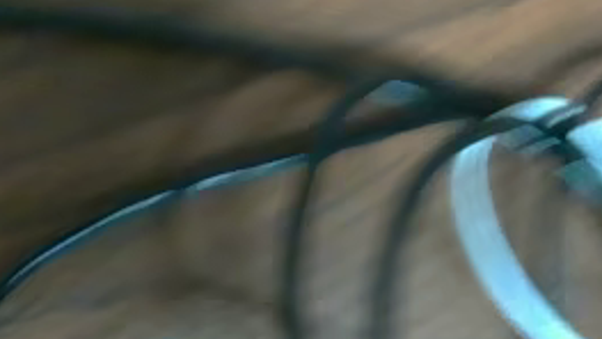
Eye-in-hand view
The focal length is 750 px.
What's the depth of the spot at pixel (502,317) in this frame?

It's roughly 7 in from the lens.

how far apart the spot at pixel (502,317) and the spot at pixel (330,184)

Around 2 in.

Find the distance between the spot at pixel (220,262) and the camera.

Looks like 7 in.

Is the spot at pixel (330,184) nearer than 3 in to the camera or not?

no

